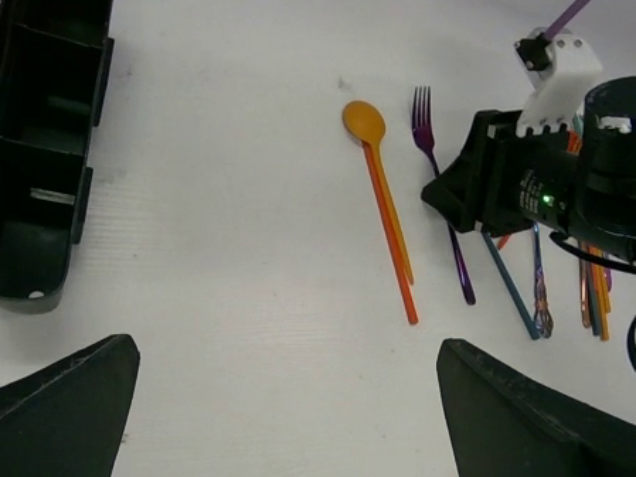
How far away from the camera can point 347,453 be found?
1.437 ft

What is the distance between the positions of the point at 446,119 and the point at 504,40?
141mm

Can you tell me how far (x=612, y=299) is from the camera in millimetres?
614

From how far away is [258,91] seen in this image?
48.0 centimetres

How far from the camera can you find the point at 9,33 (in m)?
0.306

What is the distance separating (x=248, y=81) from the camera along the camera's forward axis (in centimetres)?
47.8

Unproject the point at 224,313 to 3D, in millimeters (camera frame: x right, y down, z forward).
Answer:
(-72, 58, 422)

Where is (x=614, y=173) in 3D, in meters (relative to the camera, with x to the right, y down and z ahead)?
(0.186, -0.041, 0.353)

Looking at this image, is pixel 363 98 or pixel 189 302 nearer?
pixel 189 302

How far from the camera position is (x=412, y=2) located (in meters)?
0.581

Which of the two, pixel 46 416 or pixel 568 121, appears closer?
pixel 46 416

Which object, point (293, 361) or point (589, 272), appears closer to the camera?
point (293, 361)

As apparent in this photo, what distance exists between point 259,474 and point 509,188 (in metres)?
0.290

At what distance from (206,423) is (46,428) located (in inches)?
12.50

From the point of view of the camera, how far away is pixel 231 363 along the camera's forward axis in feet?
1.361

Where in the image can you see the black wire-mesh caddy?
[30,149]

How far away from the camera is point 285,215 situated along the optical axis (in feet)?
1.520

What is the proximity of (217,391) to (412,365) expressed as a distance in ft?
0.581
